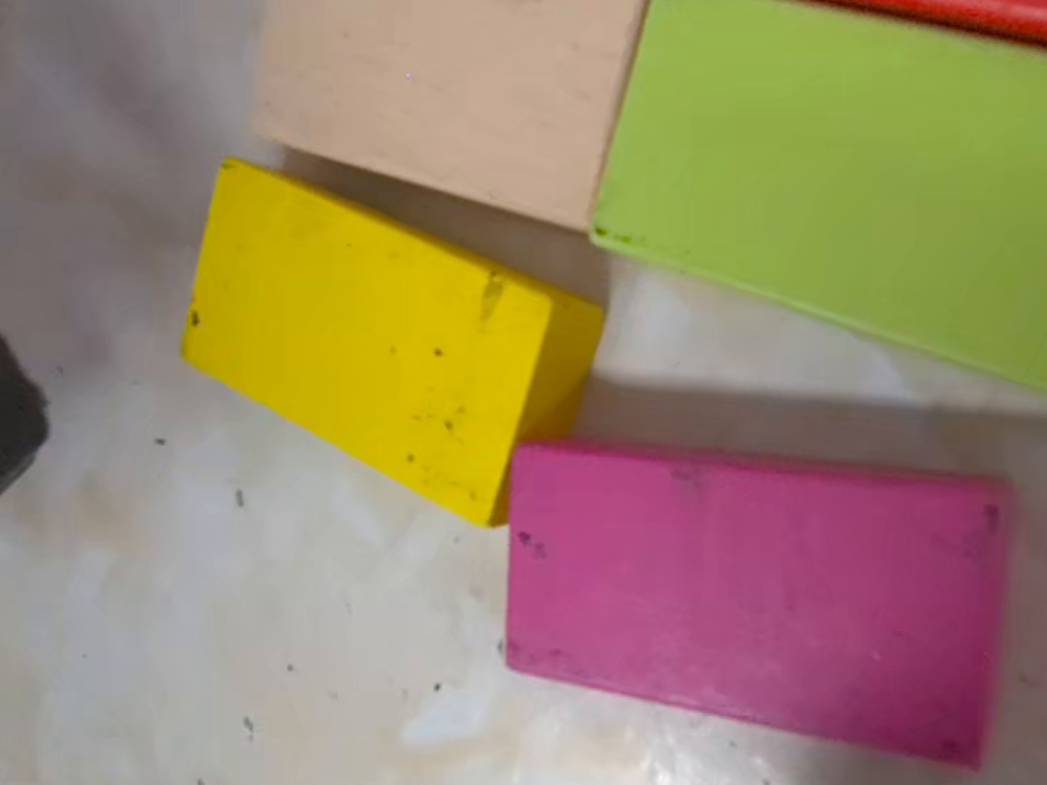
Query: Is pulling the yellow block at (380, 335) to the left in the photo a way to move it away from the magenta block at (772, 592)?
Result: yes
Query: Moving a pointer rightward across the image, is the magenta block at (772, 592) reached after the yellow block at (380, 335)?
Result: yes
